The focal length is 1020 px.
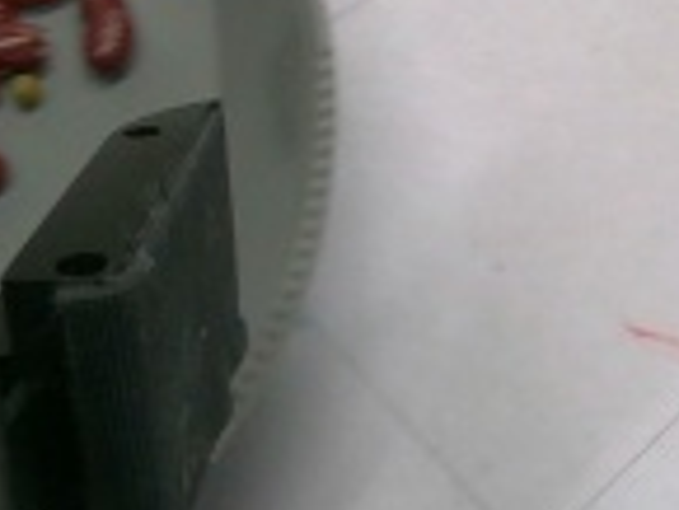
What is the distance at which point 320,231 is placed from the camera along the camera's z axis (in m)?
0.16

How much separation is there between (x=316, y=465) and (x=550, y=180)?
0.06 meters

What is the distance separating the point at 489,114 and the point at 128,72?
62 millimetres

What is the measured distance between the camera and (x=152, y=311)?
3.04 inches

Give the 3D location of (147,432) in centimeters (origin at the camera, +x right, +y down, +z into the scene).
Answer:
(-1.4, 1.3, 7.7)

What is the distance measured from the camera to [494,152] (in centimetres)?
17.3

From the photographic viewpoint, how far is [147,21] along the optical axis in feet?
0.60

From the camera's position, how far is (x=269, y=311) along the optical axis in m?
0.15

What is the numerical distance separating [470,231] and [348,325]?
2.6 centimetres

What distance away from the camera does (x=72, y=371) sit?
75 millimetres

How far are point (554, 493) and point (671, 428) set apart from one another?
0.02 m

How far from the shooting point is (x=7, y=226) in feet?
0.54

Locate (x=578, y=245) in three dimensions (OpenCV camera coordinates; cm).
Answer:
(4.0, -0.2, 16.5)

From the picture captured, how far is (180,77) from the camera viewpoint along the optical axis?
0.587 ft

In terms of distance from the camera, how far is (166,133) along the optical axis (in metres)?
0.10

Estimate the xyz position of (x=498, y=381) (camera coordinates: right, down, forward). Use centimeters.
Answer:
(2.5, 1.9, 15.4)

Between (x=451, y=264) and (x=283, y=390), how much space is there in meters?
0.03

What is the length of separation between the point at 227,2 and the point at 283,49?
0.01m

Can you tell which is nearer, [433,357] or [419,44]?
[433,357]
